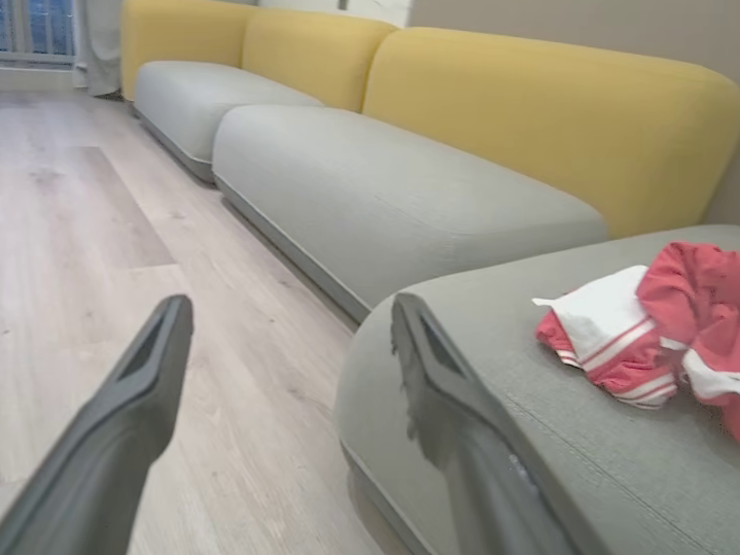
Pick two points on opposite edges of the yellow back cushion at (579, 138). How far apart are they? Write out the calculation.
True size ≈ 115.0 cm
Endpoints: (365, 105), (728, 161)
Size in pixels = √((728 − 365)² + (161 − 105)²) = 367 px
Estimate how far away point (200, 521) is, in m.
0.70
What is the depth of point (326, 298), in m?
1.30
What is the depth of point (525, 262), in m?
0.77
